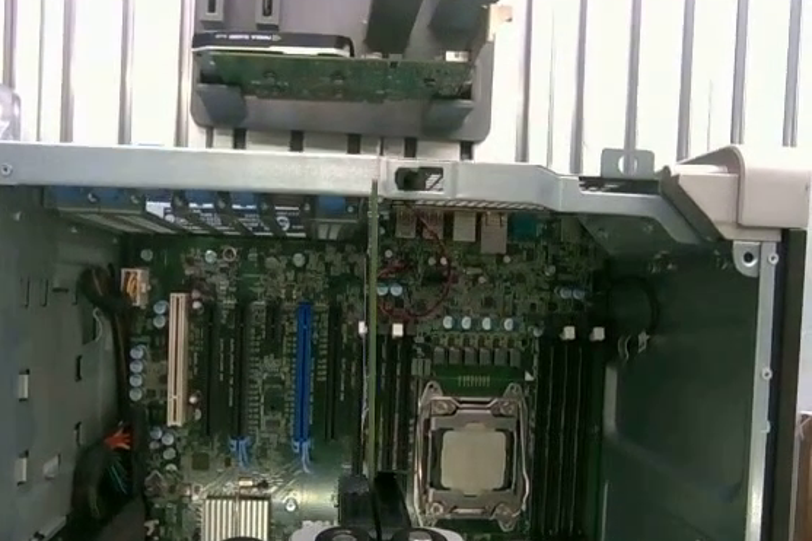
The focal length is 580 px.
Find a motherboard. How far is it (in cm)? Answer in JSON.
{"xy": [424, 355], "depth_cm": 38.8}
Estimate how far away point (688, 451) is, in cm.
30.6
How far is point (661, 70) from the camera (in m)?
0.410
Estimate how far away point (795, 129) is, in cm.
41.8
